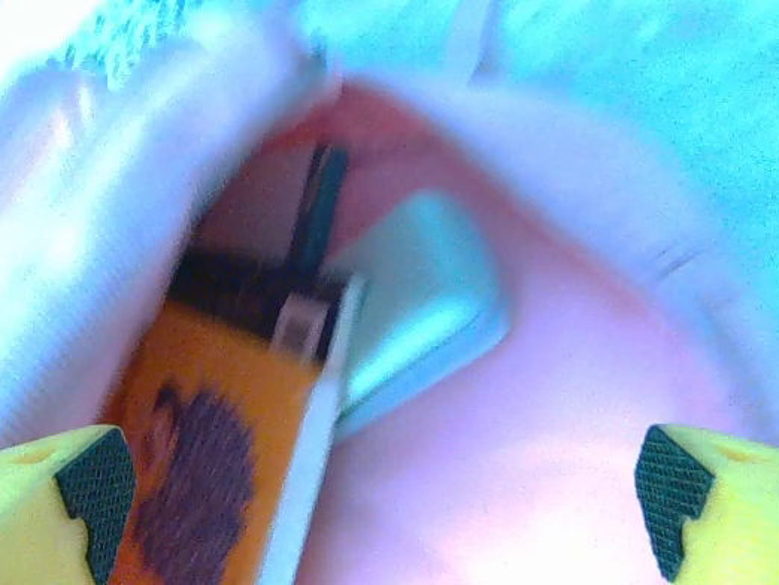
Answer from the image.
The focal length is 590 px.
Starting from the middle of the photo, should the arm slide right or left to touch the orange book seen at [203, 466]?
left
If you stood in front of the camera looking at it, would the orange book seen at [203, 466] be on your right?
yes
